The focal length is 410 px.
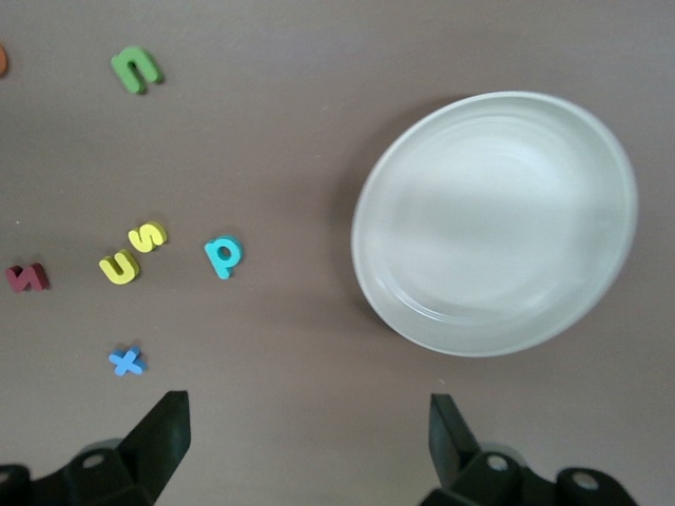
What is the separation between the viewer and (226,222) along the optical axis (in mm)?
312

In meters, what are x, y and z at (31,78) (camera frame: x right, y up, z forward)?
(-0.209, 0.119, 0.273)

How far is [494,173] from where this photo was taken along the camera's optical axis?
0.293 metres

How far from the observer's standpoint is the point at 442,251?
0.316 meters

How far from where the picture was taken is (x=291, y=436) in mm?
392

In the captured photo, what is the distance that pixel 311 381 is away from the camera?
0.368m

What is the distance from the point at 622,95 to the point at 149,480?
34.6cm

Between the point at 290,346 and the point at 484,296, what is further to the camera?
the point at 290,346

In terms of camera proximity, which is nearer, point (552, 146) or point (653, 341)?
point (552, 146)

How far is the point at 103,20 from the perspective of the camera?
0.261 m

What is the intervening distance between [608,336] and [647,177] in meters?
0.138

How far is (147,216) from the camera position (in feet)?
1.016

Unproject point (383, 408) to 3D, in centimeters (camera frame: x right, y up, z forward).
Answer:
(4.0, -14.4, 38.0)

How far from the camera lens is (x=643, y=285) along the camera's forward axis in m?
0.333

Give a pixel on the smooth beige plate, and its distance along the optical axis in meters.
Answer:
(495, 221), 0.307 meters

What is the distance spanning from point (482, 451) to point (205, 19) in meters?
0.285

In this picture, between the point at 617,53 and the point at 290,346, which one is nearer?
the point at 617,53

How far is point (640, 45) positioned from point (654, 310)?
0.692 feet
